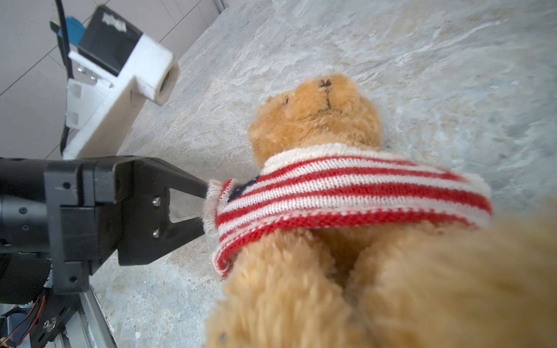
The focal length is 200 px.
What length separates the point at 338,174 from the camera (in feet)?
0.329

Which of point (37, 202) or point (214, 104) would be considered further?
point (214, 104)

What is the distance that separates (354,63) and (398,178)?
29.1cm

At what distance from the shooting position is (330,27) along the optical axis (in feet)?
1.332

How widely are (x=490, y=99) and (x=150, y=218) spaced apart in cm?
33.7

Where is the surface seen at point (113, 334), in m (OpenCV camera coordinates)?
(-0.204, 0.185, 0.224)

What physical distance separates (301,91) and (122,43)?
0.129 meters

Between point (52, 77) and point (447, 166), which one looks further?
point (52, 77)

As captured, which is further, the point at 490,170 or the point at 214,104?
the point at 214,104

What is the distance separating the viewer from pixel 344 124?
0.158 metres

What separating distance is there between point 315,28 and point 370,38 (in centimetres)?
12.2

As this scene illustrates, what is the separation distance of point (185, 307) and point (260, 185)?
0.630 feet

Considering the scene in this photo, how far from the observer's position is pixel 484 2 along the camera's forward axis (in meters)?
0.309

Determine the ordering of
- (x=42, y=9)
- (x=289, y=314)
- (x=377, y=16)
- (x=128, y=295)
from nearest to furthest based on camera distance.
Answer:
(x=289, y=314)
(x=128, y=295)
(x=377, y=16)
(x=42, y=9)

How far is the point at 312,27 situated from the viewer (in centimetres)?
42.9

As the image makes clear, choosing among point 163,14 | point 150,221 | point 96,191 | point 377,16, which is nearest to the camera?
point 96,191

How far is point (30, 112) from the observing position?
444mm

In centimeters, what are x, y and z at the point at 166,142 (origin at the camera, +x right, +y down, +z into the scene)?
(-22.6, -5.7, 39.7)

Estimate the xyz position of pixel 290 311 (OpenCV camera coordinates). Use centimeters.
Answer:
(0.4, 4.4, 6.8)

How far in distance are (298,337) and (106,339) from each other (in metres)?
0.306

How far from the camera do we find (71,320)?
0.822ft

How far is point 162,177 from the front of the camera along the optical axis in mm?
137

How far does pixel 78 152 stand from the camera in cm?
12.0
